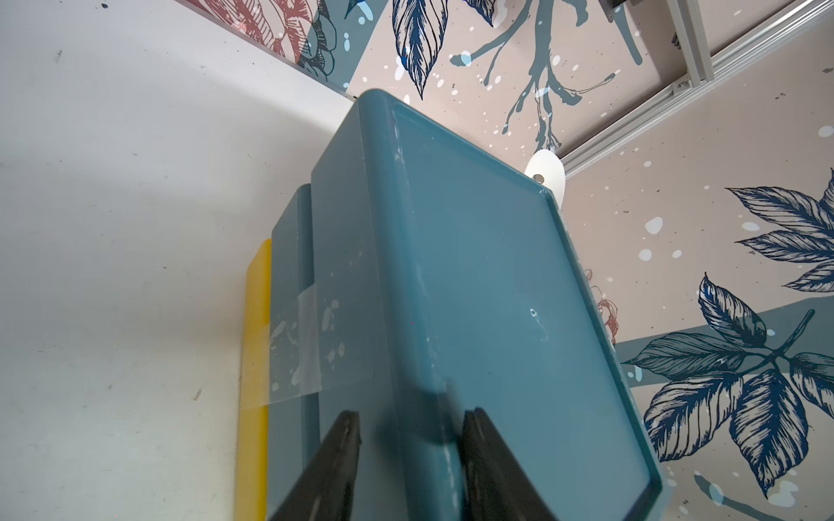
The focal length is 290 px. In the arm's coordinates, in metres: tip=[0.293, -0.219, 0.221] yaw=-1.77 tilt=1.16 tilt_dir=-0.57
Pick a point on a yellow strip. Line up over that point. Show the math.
Yellow strip: pixel (250, 496)
Spot straight below the gripper: (412, 419)
Error right in the picture ~ 0.001 m
Error up in the picture ~ -0.031 m
Picture right, in the arm's axes = (cos(yaw), sin(yaw)) = (cos(-1.77), sin(-1.77)) = (-0.198, -0.980)
Picture up, in the arm's axes = (-sin(yaw), cos(yaw)) = (0.980, -0.198)
Move = error right * picture right + error up * picture up = 0.001 * (-0.198, -0.980) + (-0.031) * (0.980, -0.198) = (-0.031, 0.005) m
New position = tip + move = (0.293, -0.219) + (-0.031, 0.005) = (0.262, -0.214) m
Distance to move = sqrt((-0.031)**2 + 0.005**2) = 0.031 m
Lined up before moving (within 0.02 m)? 0.031 >= 0.02, so no
